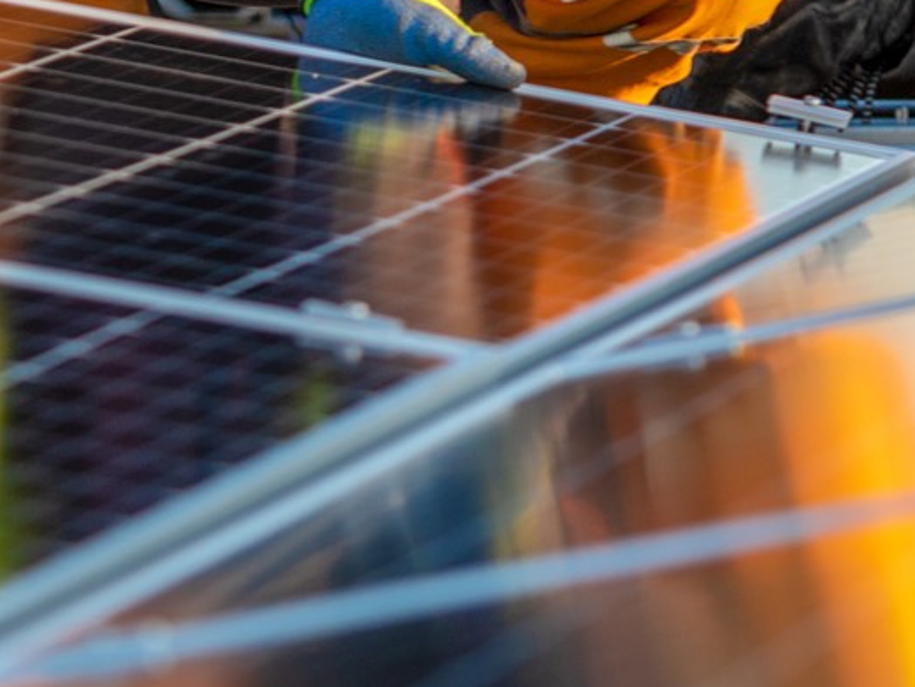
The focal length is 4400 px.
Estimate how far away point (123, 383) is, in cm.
224.7
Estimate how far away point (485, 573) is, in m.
2.111
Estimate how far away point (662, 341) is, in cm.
233.1
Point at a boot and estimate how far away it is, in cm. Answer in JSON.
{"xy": [817, 28], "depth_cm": 344.1}
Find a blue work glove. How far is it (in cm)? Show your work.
Pixel: (404, 30)
Opposite edges: (309, 2), (522, 71)
Size in pixels = sqrt((522 - 309)^2 + (71 - 2)^2) = 224 px
Actual size ≈ 14.8 cm
Distance = focal length * actual size / size in pixels = 4400 * 14.8 / 224 = 290.7 cm
